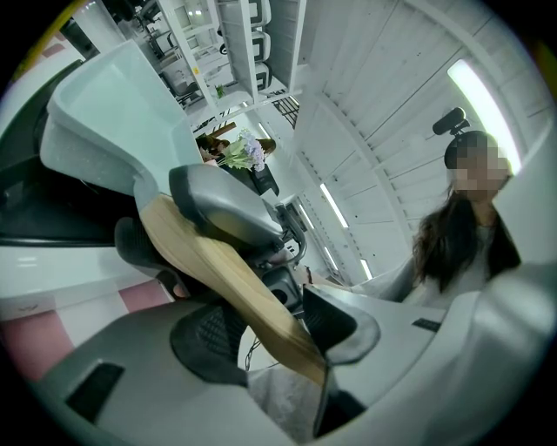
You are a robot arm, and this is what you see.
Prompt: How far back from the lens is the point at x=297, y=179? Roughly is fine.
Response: 181 inches

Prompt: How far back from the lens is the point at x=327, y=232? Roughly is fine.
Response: 179 inches

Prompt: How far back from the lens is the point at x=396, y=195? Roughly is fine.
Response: 67 inches

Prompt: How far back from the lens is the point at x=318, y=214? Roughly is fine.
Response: 188 inches

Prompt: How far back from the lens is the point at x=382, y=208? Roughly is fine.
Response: 84 inches

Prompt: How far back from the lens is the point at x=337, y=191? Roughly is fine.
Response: 130 inches

